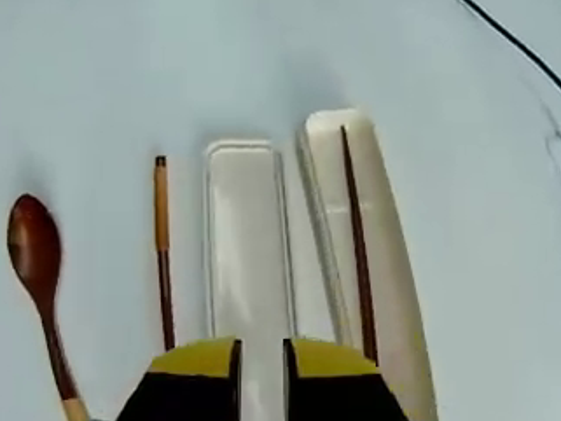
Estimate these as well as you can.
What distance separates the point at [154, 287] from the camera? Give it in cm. 21.7
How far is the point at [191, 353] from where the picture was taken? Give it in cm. 9.5
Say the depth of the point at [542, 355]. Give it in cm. 25.5
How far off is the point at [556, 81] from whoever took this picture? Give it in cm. 31.0
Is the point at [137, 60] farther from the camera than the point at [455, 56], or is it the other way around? point at [455, 56]
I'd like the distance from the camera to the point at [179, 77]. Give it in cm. 26.1
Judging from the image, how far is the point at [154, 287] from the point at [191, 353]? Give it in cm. 13.3
